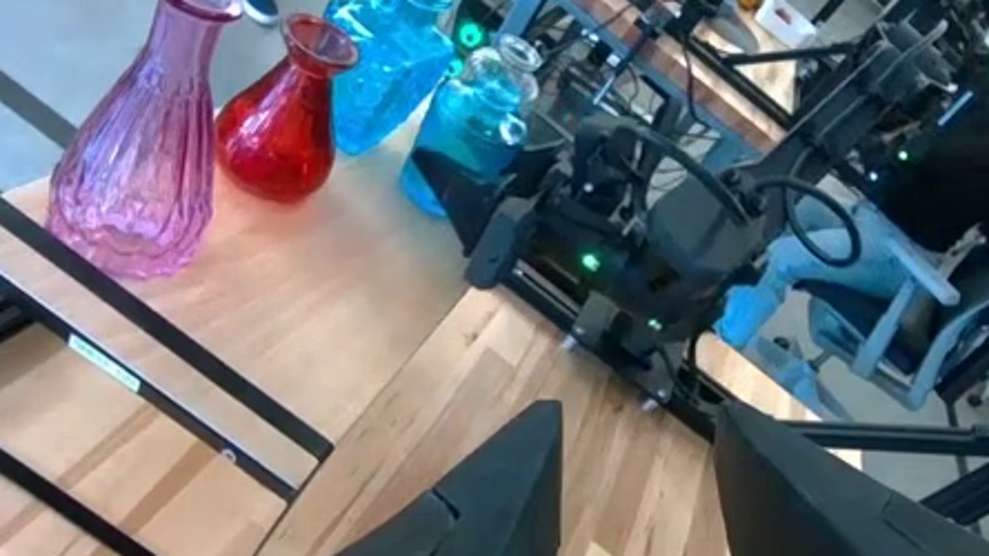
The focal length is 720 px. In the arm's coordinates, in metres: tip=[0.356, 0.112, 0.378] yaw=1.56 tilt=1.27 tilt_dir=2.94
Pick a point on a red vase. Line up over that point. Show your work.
Red vase: at (276, 123)
Where the gripper would land: below the picture
Error right in the picture: about -0.107 m
Error up in the picture: about 0.307 m
Picture right, in the arm's axes = (cos(yaw), sin(yaw)) = (cos(1.56), sin(1.56)) = (0.011, 1.000)
Picture up, in the arm's axes = (-sin(yaw), cos(yaw)) = (-1.000, 0.011)
Move = error right * picture right + error up * picture up = -0.107 * (0.011, 1.000) + 0.307 * (-1.000, 0.011) = (-0.308, -0.104) m
New position = tip + move = (0.356, 0.112) + (-0.308, -0.104) = (0.048, 0.008) m
Length of the move = sqrt((-0.308)^2 + (-0.104)^2) = 0.325 m
Lined up before moving (within 0.02 m)? 0.325 >= 0.02, so no
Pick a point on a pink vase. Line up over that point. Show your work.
Pink vase: at (132, 176)
Where the gripper would land: below the picture
Error right in the picture: about -0.141 m
Error up in the picture: about 0.209 m
Picture right, in the arm's axes = (cos(yaw), sin(yaw)) = (cos(1.56), sin(1.56)) = (0.011, 1.000)
Picture up, in the arm's axes = (-sin(yaw), cos(yaw)) = (-1.000, 0.011)
Move = error right * picture right + error up * picture up = -0.141 * (0.011, 1.000) + 0.209 * (-1.000, 0.011) = (-0.211, -0.139) m
New position = tip + move = (0.356, 0.112) + (-0.211, -0.139) = (0.145, -0.027) m
Length of the move = sqrt((-0.211)^2 + (-0.139)^2) = 0.253 m
Lined up before moving (within 0.02 m)? 0.253 >= 0.02, so no
